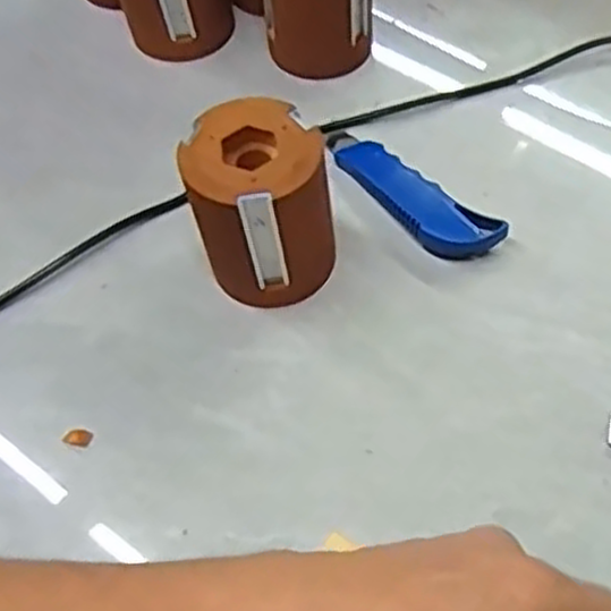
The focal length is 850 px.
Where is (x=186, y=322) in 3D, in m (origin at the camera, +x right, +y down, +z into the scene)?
(-0.072, 0.011, 0.540)

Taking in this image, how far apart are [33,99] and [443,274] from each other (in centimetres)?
34.4

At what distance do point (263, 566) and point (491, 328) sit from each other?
0.270 meters

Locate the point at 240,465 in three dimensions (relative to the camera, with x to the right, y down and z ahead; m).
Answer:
(-0.035, 0.089, 0.483)

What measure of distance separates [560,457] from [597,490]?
0.027 m

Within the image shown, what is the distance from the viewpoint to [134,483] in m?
0.487

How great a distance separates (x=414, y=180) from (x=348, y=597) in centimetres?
34.9

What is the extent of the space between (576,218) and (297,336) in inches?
8.04

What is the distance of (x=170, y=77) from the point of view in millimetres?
666

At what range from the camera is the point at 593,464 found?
18.00 inches

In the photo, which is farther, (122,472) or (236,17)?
(236,17)

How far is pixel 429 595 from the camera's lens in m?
0.262

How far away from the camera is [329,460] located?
479 millimetres

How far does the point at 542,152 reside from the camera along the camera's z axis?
591 mm

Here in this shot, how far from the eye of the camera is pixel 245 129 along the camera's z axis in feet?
1.596

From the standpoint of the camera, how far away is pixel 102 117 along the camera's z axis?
653 mm

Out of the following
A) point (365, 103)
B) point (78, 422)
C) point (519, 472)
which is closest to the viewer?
point (519, 472)

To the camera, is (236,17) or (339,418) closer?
(339,418)

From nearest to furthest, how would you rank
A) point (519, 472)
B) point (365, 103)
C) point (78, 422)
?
1. point (519, 472)
2. point (78, 422)
3. point (365, 103)

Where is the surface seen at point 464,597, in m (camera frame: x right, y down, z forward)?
(0.050, 0.092, 0.263)

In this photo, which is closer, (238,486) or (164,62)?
(238,486)

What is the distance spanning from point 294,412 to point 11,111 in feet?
1.111

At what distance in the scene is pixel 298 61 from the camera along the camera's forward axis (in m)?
0.656
